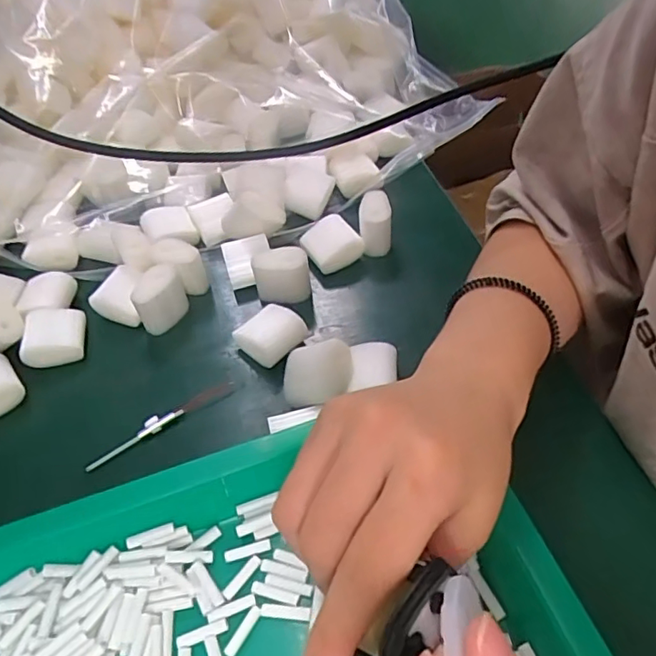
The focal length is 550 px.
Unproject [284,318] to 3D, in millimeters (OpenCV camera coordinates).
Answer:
(-27, -6, 345)

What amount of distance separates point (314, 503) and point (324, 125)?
31.6 centimetres

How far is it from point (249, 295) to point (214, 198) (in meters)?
0.089

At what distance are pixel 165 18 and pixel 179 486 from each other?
0.431m

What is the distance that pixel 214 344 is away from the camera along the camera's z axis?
1.185 feet

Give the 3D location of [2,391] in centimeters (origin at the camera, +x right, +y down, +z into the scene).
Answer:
(-19.3, 3.8, 32.8)

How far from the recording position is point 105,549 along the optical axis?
265 millimetres

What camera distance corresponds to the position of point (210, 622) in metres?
0.249

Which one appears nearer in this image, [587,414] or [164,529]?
[164,529]

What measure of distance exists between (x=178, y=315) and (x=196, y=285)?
0.088 ft

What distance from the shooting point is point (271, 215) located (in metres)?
0.396

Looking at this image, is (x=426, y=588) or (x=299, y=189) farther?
(x=299, y=189)

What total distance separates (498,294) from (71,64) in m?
0.398

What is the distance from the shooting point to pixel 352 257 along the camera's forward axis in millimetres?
399

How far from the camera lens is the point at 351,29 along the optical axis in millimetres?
513

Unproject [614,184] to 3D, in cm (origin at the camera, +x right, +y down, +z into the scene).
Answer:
(13.5, -6.8, 26.1)

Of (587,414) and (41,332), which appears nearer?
(587,414)

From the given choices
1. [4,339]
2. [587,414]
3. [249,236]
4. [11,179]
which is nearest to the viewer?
[587,414]

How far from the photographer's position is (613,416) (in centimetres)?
29.7

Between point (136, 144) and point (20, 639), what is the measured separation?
37.1 cm

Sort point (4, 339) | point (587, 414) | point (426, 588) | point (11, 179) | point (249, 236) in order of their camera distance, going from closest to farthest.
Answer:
point (426, 588), point (587, 414), point (4, 339), point (249, 236), point (11, 179)

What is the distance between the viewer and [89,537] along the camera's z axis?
262 millimetres

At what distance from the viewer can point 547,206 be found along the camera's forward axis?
30.4cm
